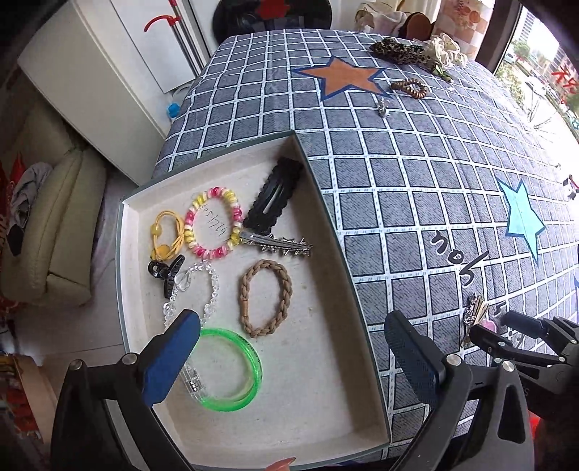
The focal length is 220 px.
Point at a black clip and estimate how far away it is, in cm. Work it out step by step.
Position in the image: (274, 195)
Opposite edges: (261, 188), (287, 203)
Apparent span = √((287 − 261)² + (203 − 188)²) = 30 px
Actual span ≈ 2.9 cm
Depth = focal length × actual span ÷ apparent span = 220 × 2.9 ÷ 30 = 21.3 cm
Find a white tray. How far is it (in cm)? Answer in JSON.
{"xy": [318, 409], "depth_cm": 15.6}
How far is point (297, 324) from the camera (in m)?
0.18
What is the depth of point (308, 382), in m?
0.16
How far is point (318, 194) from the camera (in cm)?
17.9
